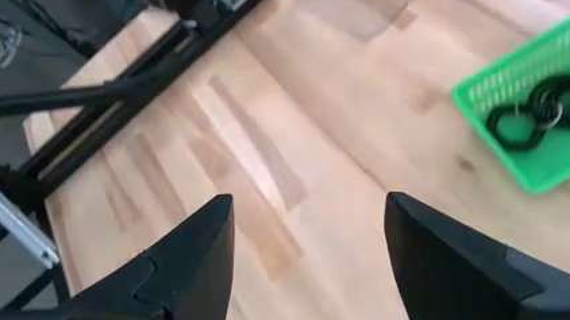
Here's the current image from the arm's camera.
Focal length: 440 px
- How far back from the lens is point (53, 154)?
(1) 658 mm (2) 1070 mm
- 1
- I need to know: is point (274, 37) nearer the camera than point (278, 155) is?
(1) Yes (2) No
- 2
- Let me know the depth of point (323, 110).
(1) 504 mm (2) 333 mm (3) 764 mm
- 1
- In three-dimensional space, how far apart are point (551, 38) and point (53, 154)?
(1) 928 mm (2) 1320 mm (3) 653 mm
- 3
